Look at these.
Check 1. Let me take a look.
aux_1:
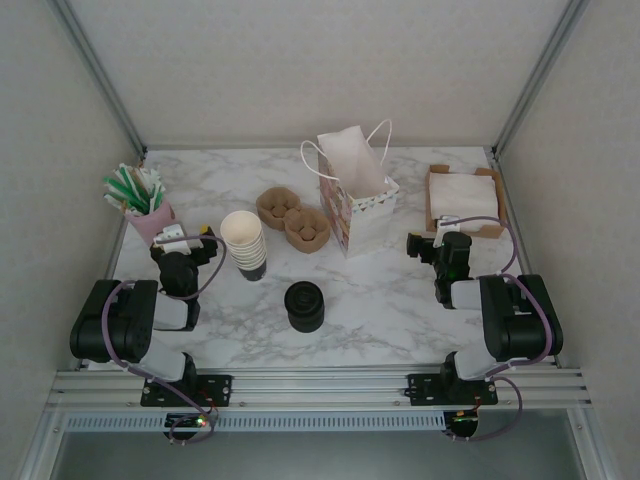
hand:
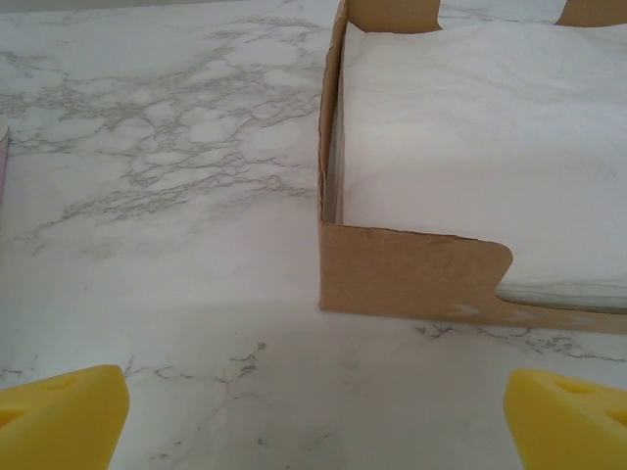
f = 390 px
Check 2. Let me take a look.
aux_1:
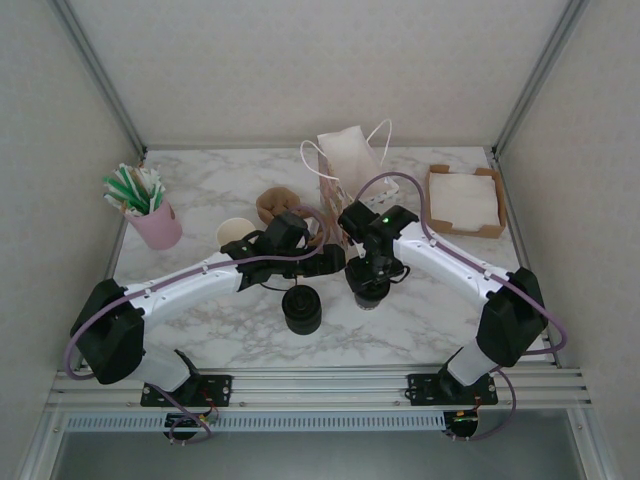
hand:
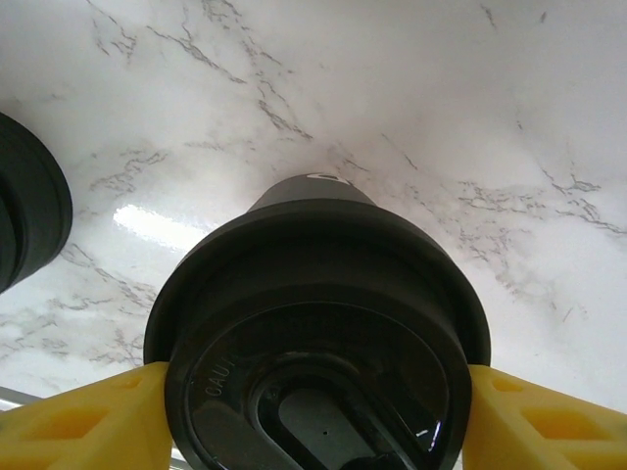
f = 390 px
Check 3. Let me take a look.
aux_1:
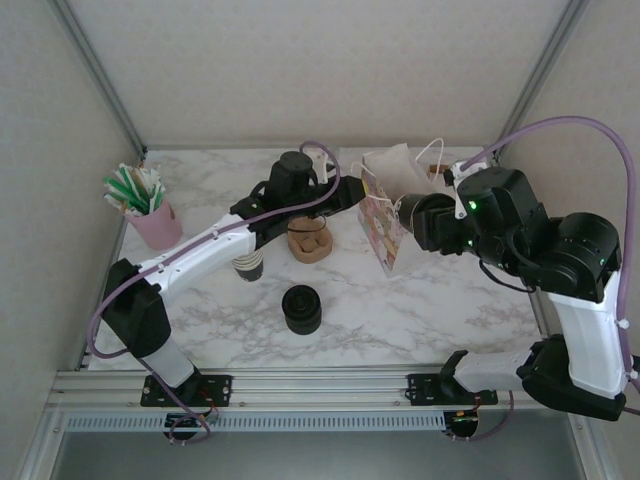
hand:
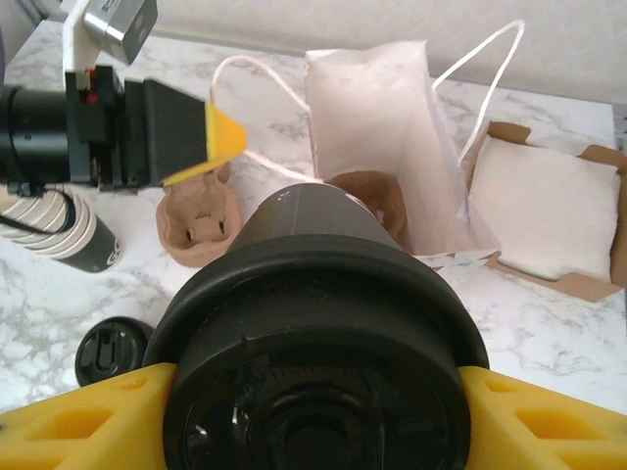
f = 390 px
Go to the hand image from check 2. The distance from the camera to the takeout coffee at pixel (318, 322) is 8.0 cm.
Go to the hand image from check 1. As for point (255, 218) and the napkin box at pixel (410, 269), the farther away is point (255, 218).
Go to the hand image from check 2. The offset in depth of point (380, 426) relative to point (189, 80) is -9.1 cm.
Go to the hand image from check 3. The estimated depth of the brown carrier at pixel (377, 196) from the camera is 53.9 cm.
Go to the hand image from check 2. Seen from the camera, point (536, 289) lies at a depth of 21.6 cm.
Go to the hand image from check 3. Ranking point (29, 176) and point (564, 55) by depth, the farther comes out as point (564, 55).
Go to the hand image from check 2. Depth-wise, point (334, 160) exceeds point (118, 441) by 12.3 cm.
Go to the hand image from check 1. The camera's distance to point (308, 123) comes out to 24.7 cm.
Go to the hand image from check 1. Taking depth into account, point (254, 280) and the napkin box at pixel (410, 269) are 7.6 cm apart.
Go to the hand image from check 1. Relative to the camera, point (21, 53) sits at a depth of 31.7 cm.
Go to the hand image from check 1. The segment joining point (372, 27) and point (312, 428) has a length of 24.6 cm.
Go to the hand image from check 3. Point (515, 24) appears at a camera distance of 58.1 cm.
